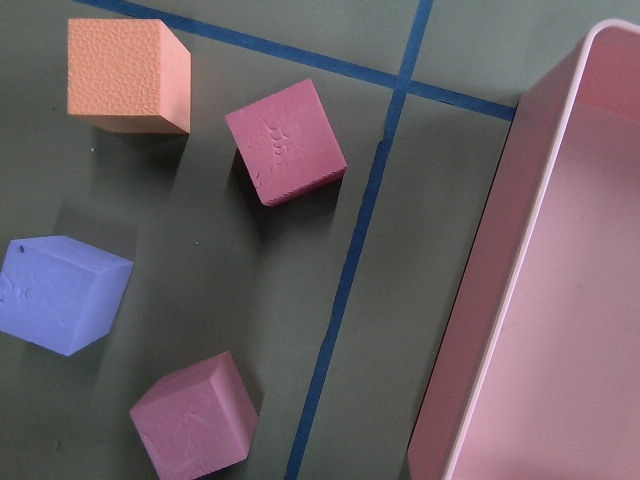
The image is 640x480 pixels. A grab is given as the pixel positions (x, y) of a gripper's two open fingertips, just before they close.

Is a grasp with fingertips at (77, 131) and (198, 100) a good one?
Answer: Yes

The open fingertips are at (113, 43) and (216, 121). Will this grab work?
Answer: No

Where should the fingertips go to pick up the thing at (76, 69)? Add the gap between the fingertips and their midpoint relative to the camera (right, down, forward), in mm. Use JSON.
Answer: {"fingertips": [[121, 143], [191, 35]], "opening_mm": 89, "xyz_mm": [-115, -103, 321]}

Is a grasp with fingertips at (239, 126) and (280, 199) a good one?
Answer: No

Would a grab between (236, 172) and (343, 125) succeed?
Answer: Yes

